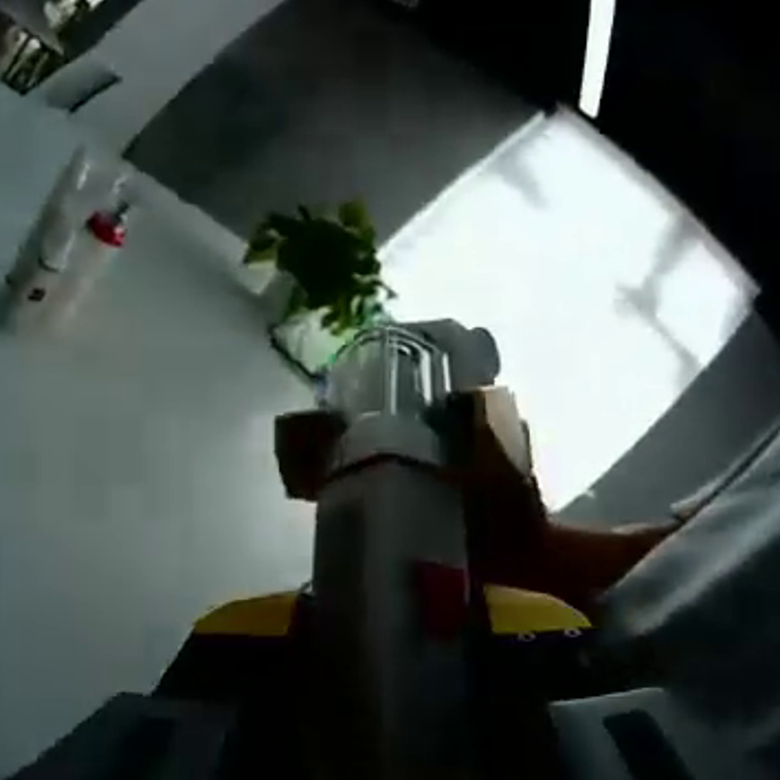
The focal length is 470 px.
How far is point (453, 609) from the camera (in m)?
0.084
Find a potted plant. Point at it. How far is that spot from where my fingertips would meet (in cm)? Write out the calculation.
Where the fingertips would meet: at (388, 560), depth ≈ 12.4 cm
Potted plant: at (328, 291), depth ≈ 110.0 cm
Forward = object depth - fingertip depth = 110.0 - 12.4 = 97.6 cm
Right of the fingertips ≈ -16.3 cm
Down from the fingertips ≈ -26.5 cm
Straight-line distance = √(forward² + right² + down²) = √(97.6² + (-16.3)² + (-26.5)²) = 102.4 cm
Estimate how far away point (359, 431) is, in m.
0.101
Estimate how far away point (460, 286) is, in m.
2.582
